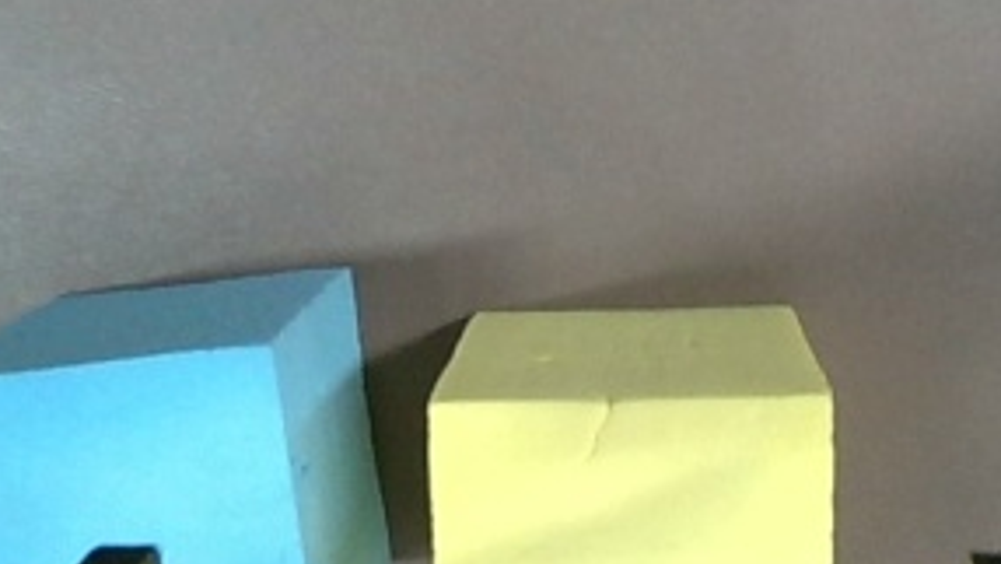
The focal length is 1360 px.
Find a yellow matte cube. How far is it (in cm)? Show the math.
Location: (624, 460)
Endpoints: (437, 543), (832, 538)
Span in pixels = sqrt((832 - 437)^2 + (543 - 538)^2) = 395 px
Real span ≈ 6.0 cm
Depth = focal length * real span / span in pixels = 1360 * 6.0 / 395 = 20.7 cm
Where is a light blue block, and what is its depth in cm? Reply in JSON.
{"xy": [183, 418], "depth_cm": 20.6}
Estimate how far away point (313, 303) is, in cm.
23.4
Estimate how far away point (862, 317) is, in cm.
26.4
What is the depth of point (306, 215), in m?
0.26
